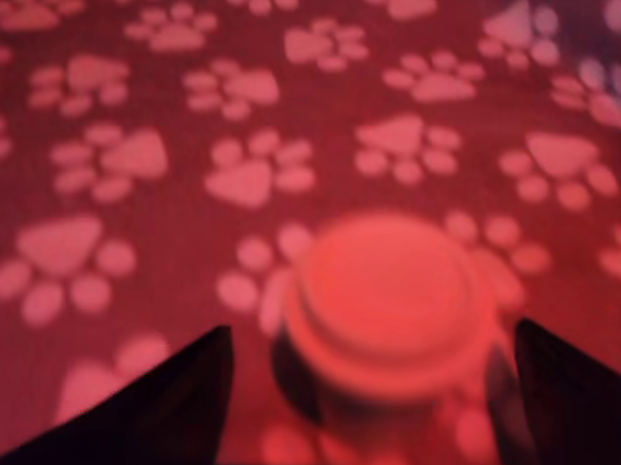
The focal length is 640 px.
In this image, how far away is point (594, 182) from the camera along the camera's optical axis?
18.3 cm

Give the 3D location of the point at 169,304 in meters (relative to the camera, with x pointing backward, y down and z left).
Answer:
(-0.155, 0.017, 0.033)

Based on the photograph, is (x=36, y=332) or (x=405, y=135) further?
(x=405, y=135)

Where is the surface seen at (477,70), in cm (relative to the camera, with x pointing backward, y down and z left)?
(-22.2, -5.7, -5.9)

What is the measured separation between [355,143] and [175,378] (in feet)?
0.354

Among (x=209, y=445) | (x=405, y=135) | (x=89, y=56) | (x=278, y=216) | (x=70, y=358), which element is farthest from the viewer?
(x=89, y=56)

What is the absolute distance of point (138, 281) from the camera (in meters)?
0.159

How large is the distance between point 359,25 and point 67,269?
0.459 feet

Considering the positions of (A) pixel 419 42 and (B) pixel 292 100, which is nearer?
(B) pixel 292 100

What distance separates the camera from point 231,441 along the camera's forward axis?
0.132 m

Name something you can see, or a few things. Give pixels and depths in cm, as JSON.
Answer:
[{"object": "paw-print table cloth", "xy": [98, 66], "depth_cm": 22.2}, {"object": "pale capsule", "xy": [387, 301], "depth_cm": 10.5}]

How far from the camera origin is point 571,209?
0.175 meters

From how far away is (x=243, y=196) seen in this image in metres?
0.179

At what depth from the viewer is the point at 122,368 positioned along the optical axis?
0.470 feet

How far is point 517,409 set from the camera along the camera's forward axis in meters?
0.135

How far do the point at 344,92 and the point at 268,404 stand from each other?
0.114 meters

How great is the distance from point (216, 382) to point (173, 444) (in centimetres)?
1.8

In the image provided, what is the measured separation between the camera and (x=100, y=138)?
19.6 centimetres
